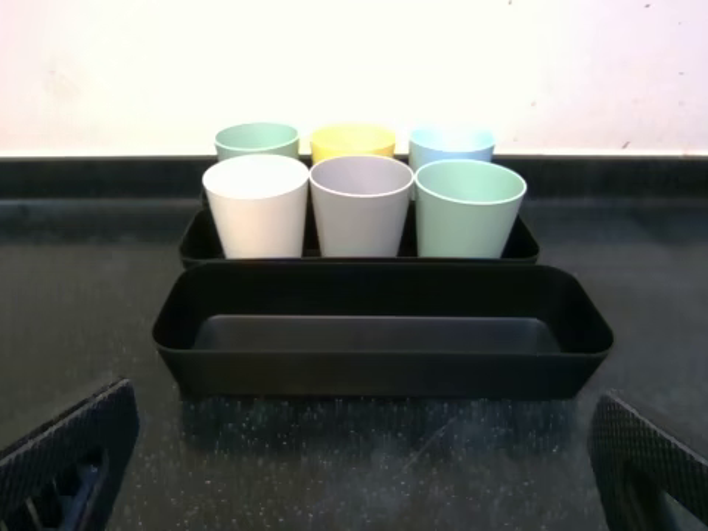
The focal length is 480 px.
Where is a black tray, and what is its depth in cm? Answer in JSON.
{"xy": [313, 329], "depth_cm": 34.1}
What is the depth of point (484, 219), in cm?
32.9
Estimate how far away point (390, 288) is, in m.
0.34
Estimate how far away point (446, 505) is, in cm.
23.3
